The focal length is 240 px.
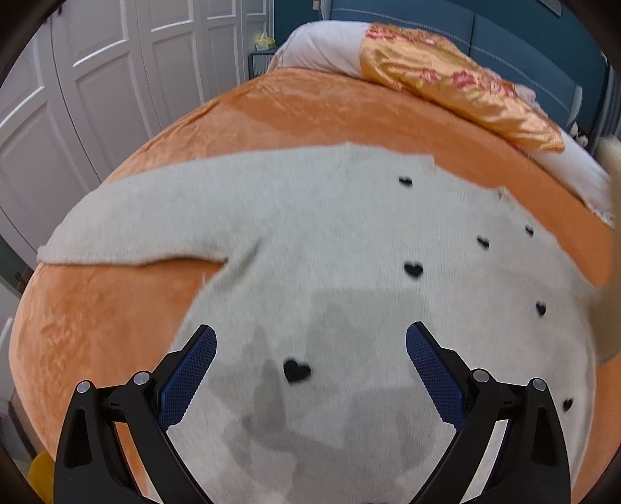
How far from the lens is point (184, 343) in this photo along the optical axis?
149 mm

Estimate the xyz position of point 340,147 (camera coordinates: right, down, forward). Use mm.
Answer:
(38, -153, 297)

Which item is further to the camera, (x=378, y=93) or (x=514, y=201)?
(x=378, y=93)

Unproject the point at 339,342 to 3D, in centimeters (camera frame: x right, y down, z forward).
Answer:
(1.9, 5.9, 16.6)

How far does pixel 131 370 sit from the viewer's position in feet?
0.46

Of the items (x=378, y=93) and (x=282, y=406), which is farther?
(x=378, y=93)

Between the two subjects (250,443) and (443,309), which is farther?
(443,309)

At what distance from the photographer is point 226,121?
37.1 centimetres

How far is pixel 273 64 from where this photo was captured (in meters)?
0.73

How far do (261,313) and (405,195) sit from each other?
209 mm

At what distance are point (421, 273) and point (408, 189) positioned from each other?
0.12 meters

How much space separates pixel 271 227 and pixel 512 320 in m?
0.26

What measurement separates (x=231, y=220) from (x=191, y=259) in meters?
0.05

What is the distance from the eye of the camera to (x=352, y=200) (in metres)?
0.25

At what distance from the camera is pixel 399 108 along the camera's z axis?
0.49 m

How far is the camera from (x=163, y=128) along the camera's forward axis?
2.907ft

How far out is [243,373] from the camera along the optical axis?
0.481ft
